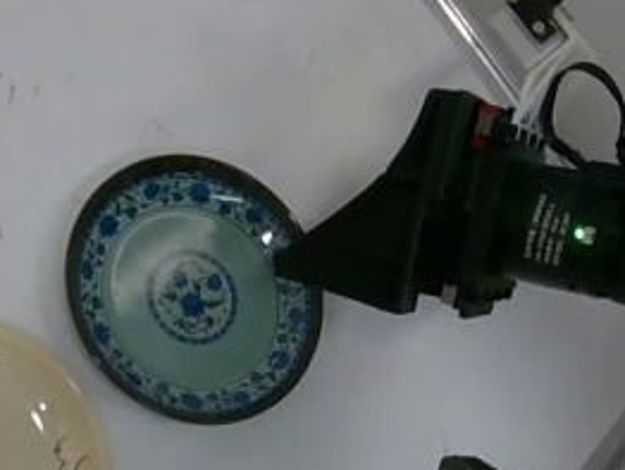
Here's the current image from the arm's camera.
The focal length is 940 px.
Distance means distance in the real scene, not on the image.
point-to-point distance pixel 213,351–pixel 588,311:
29.3 centimeters
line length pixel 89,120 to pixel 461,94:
21.0 centimeters
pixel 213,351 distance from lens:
50.7 centimeters
